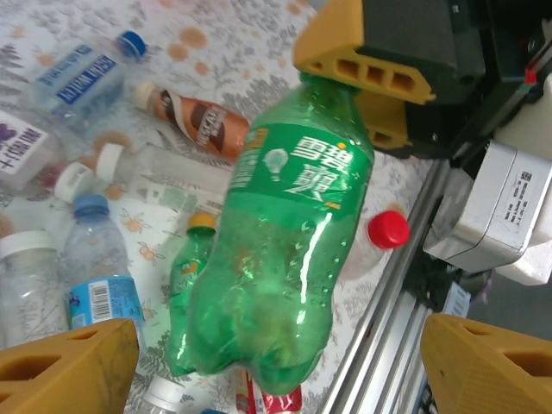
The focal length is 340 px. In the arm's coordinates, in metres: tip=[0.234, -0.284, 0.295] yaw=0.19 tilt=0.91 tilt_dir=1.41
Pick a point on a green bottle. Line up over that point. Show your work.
Green bottle: pixel (285, 250)
Where the gripper would land: (248, 336)
Gap right in the image ≈ 0.012 m
Gap up in the image ≈ 0.029 m
Image right, in the arm's axes = (cos(yaw), sin(yaw)) = (cos(0.19), sin(0.19)) = (0.982, 0.189)
Image up, in the arm's axes = (-sin(yaw), cos(yaw)) = (-0.189, 0.982)
Move = gap right * image right + gap up * image up = 0.012 * (0.982, 0.189) + 0.029 * (-0.189, 0.982) = (0.006, 0.031) m
New position = tip + move = (0.234, -0.284) + (0.006, 0.031) = (0.240, -0.253) m
Length of the move = sqrt(0.006^2 + 0.031^2) = 0.032 m
Lined up before the move (within 0.02 m)? 0.032 >= 0.02, so no
